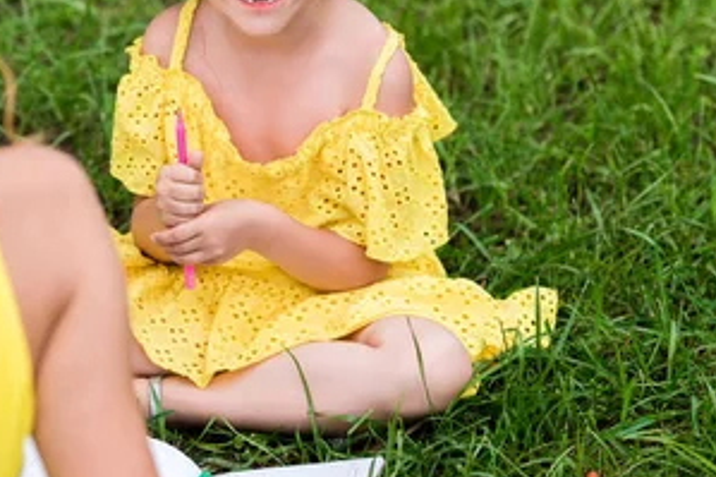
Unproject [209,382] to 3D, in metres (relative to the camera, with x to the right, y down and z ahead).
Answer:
(-0.25, 0.24, 3.35)

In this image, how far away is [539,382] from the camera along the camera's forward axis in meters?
3.29

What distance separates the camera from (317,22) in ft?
11.0

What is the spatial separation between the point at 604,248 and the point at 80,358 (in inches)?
73.5

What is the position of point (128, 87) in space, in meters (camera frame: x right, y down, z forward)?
(-0.39, -0.26, 3.42)

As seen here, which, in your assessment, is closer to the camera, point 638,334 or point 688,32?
point 638,334

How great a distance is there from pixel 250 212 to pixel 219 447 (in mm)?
391

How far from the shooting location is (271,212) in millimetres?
3289

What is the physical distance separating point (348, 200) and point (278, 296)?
0.23 m

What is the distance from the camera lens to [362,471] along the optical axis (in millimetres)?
3123

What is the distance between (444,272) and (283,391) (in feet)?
1.56

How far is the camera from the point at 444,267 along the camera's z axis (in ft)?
12.1

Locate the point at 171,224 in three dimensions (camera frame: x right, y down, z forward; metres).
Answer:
(-0.30, -0.02, 3.24)

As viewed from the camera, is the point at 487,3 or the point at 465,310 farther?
the point at 487,3

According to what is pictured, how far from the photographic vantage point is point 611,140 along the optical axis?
3893 mm

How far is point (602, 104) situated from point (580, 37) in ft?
1.11

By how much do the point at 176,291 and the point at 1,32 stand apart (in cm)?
101

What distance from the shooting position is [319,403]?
327 cm

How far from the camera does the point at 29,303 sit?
1.86 m

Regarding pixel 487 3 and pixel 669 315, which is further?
pixel 487 3

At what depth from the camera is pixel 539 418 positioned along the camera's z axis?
10.7 feet
